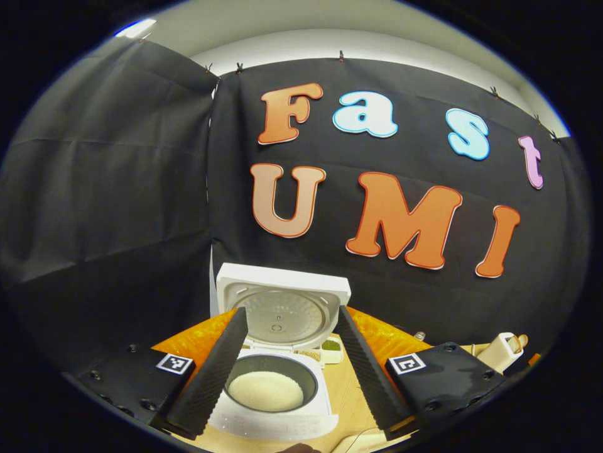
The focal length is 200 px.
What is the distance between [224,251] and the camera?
95.9cm

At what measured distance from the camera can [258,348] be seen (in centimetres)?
39.1

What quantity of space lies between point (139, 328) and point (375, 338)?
35.41 inches

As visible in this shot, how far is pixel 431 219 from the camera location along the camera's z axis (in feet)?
1.761

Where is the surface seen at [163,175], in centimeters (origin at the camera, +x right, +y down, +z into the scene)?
(-52.0, -22.3, 61.1)

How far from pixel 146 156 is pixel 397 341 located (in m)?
0.825

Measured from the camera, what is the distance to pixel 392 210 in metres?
0.585

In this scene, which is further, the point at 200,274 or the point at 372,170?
the point at 200,274

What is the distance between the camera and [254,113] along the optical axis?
0.769 m

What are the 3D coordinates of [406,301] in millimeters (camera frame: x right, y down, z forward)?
(374, 295, 596)

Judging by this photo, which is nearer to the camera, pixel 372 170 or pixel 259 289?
pixel 259 289

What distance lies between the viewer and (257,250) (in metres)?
0.870

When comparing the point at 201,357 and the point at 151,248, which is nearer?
the point at 201,357

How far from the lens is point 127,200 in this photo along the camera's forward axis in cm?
46.3

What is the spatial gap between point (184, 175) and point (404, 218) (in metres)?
0.859

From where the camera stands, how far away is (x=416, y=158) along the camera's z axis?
0.539m

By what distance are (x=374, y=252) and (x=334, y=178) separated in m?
0.309

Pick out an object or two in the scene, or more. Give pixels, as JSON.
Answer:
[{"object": "lid-up rice cooker", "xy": [278, 384]}]
